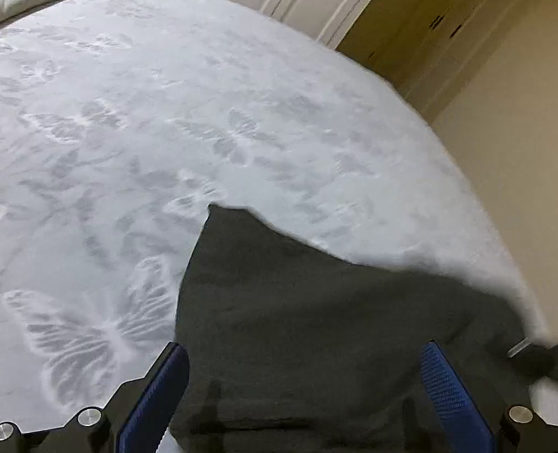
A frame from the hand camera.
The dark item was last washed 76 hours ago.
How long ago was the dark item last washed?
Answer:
76 hours ago
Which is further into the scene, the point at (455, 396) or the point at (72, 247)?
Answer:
the point at (72, 247)
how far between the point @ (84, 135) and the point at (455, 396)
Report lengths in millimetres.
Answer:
367 mm
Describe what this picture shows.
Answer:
A dark piece of cloth lies crumpled on a pale surface with a butterfly pattern, with parts of a gripper visible along the bottom edge.
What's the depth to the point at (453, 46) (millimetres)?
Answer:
2667 mm
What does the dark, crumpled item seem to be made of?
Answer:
Fabric
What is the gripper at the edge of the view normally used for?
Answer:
It is used to grasp and move objects.
